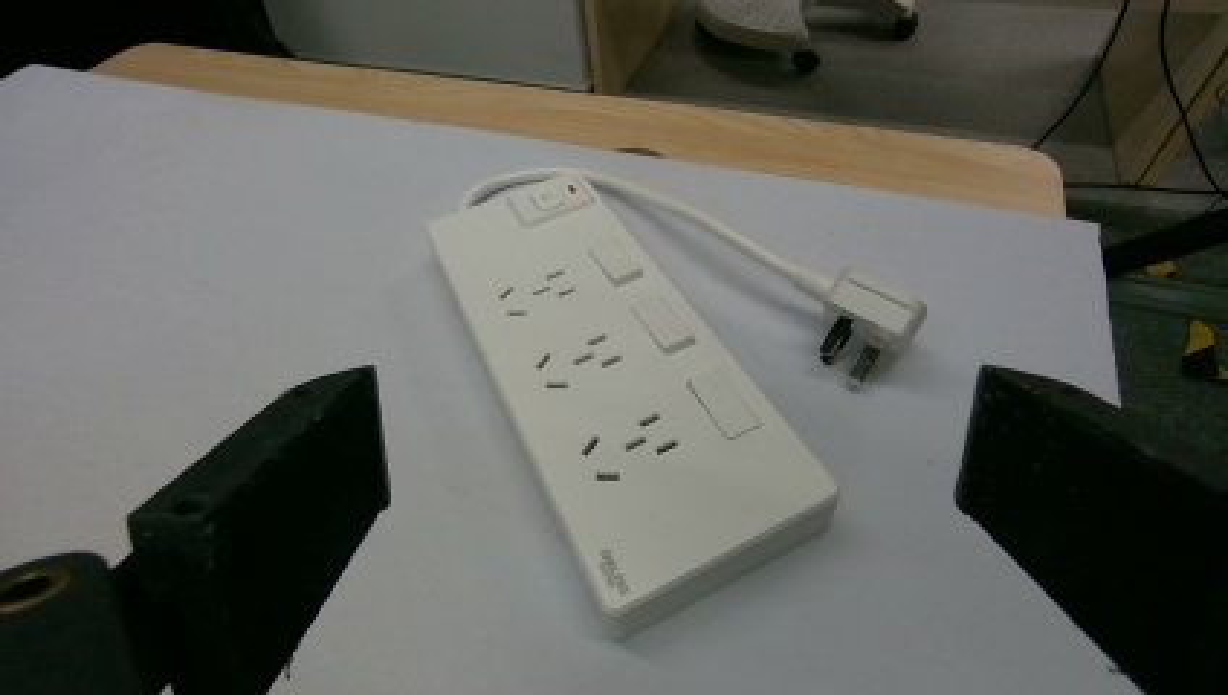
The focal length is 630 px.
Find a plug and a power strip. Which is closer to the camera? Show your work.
Plug: at (881, 311), depth ≈ 24.0 cm
Power strip: at (684, 479), depth ≈ 20.9 cm
Depths: 20.9 < 24.0
Answer: power strip
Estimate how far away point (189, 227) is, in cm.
37.0
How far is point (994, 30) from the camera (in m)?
1.725
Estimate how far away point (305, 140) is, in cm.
42.4
